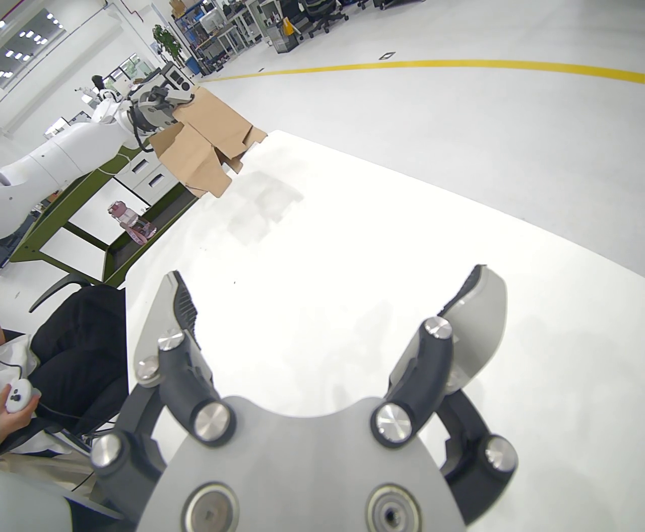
Query: Which is at a greater distance from the camera, the pink bottle located at [123, 211] or the point at [277, 398]?
1. the pink bottle located at [123, 211]
2. the point at [277, 398]
Result: 1
Query: How far does the green stand located at [65, 198] lie from the point of view of this shot?
1. 2074 mm
2. 1200 mm
3. 401 mm
4. 694 mm
Result: 4
Query: Please tell me the depth of the point at [334, 188] as seen from the camera.
1. 444 mm
2. 250 mm
3. 790 mm
4. 1406 mm
Result: 1
Query: Length of the straight line joining the green stand located at [65, 198] and the point at [334, 188]?
1. 868 mm
2. 384 mm
3. 578 mm
Result: 1
Query: Tell me the distance from the viewpoint to the point at [85, 309].
1. 802 mm
2. 533 mm
3. 235 mm
4. 354 mm
Result: 2
Query: Verify: the point at [279, 26] has smaller depth from the camera than the point at [557, 128].
1. No
2. Yes
Result: 1
Query: Give the depth of the point at [570, 95] relative to the camera.
1. 1075 mm
2. 2181 mm
Result: 1
Query: Give me the direct distance from the pink bottle located at [123, 211] to the point at [418, 141].
1. 12525 mm
2. 3003 mm
3. 1471 mm
4. 6133 mm
Result: 3
